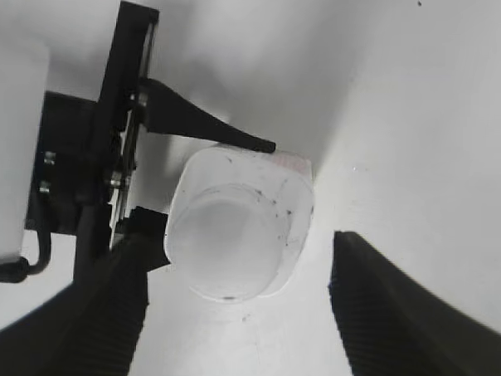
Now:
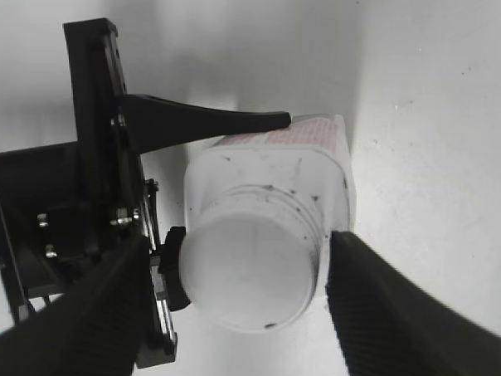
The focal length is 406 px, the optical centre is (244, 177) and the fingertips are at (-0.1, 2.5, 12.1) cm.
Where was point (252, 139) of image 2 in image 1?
[247, 153]
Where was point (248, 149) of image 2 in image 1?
[248, 158]
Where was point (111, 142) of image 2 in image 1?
[124, 113]
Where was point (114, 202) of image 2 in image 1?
[110, 165]
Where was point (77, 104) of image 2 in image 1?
[107, 72]
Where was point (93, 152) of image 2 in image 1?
[108, 116]
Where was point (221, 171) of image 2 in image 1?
[222, 168]
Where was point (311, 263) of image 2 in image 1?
[278, 258]
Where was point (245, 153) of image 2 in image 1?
[245, 161]
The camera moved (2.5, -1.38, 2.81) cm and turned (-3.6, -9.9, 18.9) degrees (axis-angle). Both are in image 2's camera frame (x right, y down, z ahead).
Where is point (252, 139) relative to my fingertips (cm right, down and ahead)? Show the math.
Match in image 1: (247, 153)
Lens distortion: small
Corrected for the turn = (247, 153) rotated by (3.6, 9.9, -18.9) degrees = (304, 116)
Disparity in x = 304 - 252 = 52 px
Pixels from centre = 304 - 244 = 60 px
Depth = (focal length · move right - pixels from centre · move ahead) / disparity = (406 · 2.5 - 60 · 2.81) / 52 = (1015 - 168.6) / 52 = 846.4 / 52 = 16.3 cm
Right of the camera = (x - centre x) · depth / focal length = (252 - 244) · 16.3 / 406 = 0.3 cm
Down from the camera = (y - centre y) · depth / focal length = (139 - 177) · 16.3 / 406 = -1.5 cm
From the fingertips = (right, down, depth) - fingertips = (0.3, -1.5, 16.3) - (-0.1, 2.5, 12.1) = (0.4, -4.0, 4.2) cm
Between the fingers? no
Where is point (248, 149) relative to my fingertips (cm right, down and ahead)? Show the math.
Match in image 1: (248, 158)
Lens distortion: small
Corrected for the turn = (248, 158) rotated by (3.6, 9.9, -18.9) degrees = (307, 120)
Disparity in x = 307 - 248 = 59 px
Pixels from centre = 307 - 244 = 63 px
Depth = (focal length · move right - pixels from centre · move ahead) / disparity = (406 · 2.5 - 63 · 2.81) / 59 = (1015 - 177.03) / 59 = 837.97 / 59 = 14.2 cm
Right of the camera = (x - centre x) · depth / focal length = (248 - 244) · 14.2 / 406 = 0.1 cm
Down from the camera = (y - centre y) · depth / focal length = (149 - 177) · 14.2 / 406 = -1.0 cm
From the fingertips = (right, down, depth) - fingertips = (0.1, -1.0, 14.2) - (-0.1, 2.5, 12.1) = (0.2, -3.5, 2.1) cm
Between the fingers? no
